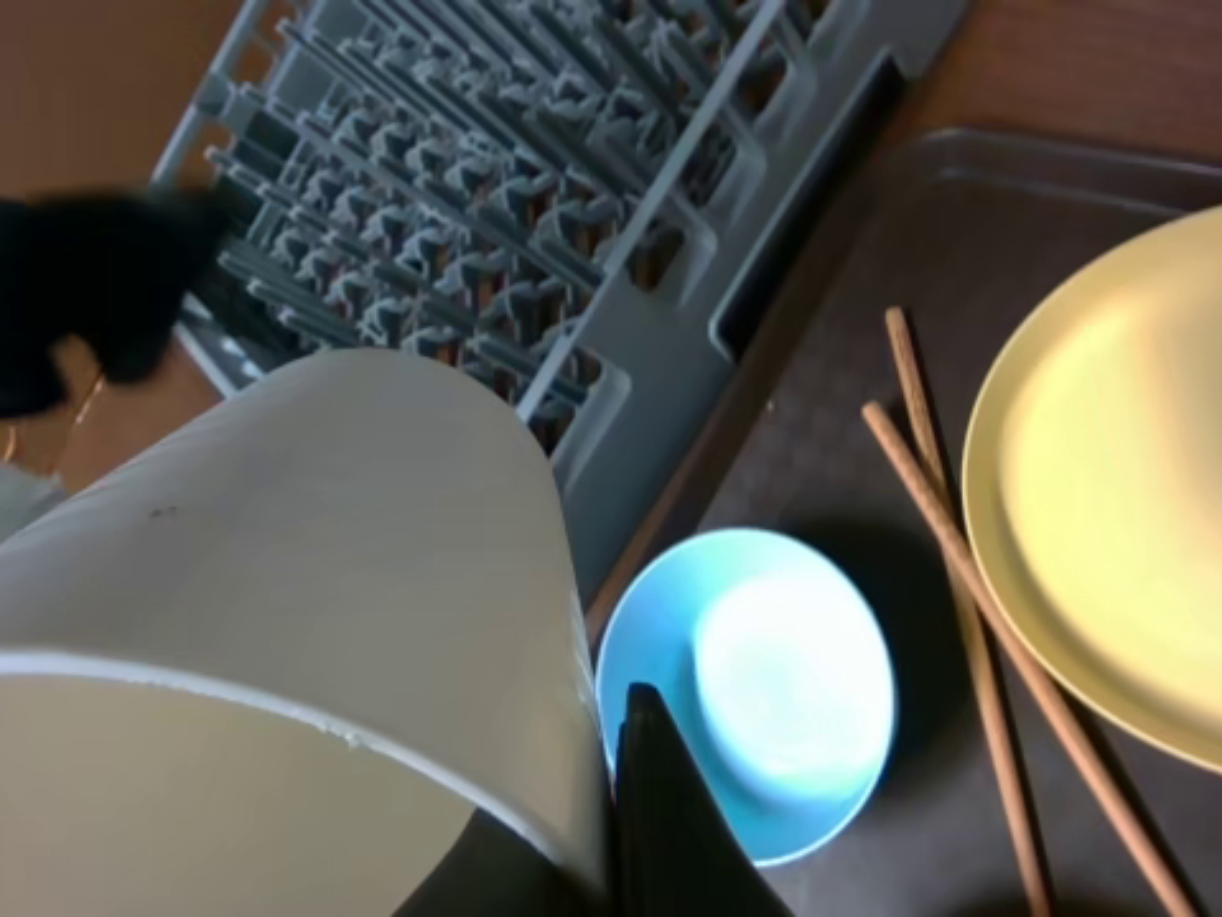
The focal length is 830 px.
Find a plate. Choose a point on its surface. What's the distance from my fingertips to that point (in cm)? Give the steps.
Where the fingertips would meet: pixel (586, 758), depth ≈ 9.5 cm
Plate: pixel (1187, 454), depth ≈ 27.8 cm
Ahead = object depth - fingertip depth = 27.8 - 9.5 = 18.3 cm
Right of the fingertips ≈ 20.4 cm
Down from the fingertips ≈ -3.5 cm
Straight-line distance = sqrt(ahead^2 + right^2 + down^2) = sqrt(18.3^2 + 20.4^2 + (-3.5)^2) = 27.6 cm
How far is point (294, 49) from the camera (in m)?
0.645
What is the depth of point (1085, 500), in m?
0.292
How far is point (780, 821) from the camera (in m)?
0.316
